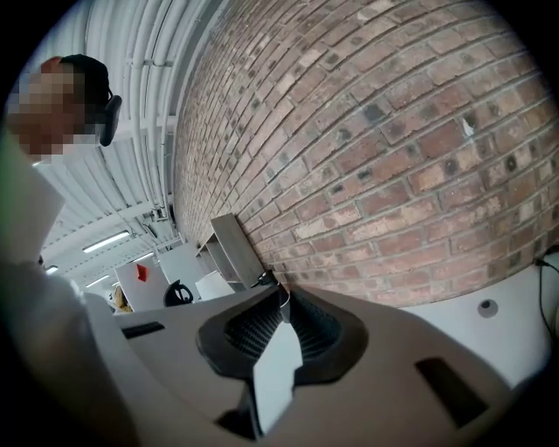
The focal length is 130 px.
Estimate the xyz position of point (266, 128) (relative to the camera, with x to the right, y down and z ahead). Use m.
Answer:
(-0.049, -0.312, 0.381)

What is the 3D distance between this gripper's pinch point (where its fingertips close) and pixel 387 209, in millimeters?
305

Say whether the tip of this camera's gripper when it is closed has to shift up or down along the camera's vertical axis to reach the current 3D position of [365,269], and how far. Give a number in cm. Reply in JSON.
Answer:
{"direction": "down", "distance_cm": 8.3}

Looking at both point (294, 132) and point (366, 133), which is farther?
point (294, 132)

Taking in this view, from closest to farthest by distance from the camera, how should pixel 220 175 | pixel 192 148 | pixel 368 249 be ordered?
pixel 368 249 < pixel 220 175 < pixel 192 148

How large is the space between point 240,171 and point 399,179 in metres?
0.554

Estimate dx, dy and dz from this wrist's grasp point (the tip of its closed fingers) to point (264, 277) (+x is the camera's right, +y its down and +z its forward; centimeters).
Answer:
(-6.5, 16.9, 40.9)

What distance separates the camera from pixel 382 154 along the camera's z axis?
225 millimetres

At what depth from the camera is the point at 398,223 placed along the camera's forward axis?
0.814 feet

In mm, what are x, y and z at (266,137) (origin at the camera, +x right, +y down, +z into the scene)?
(-50, -285, 393)

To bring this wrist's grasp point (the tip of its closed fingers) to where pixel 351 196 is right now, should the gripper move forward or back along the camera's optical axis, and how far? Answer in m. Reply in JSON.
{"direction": "forward", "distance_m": 0.196}

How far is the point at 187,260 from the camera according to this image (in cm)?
139.3

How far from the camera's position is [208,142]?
25.28 inches

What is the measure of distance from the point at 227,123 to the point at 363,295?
871 mm

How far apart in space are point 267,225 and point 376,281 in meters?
0.440

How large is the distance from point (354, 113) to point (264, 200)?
0.398 meters

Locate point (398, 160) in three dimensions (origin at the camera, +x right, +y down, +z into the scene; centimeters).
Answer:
(24.5, -13.2, 20.7)

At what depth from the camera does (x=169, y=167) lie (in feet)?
4.871

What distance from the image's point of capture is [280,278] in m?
0.630

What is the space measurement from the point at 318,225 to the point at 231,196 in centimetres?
47.8

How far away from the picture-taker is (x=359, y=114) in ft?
0.716

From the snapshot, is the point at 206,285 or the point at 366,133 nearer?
the point at 366,133

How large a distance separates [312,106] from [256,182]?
12.62 inches

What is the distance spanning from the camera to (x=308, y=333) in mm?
77

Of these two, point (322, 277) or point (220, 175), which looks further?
point (220, 175)

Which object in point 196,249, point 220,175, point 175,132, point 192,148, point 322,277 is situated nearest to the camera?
point 322,277

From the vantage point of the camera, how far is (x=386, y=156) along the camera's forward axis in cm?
22.1
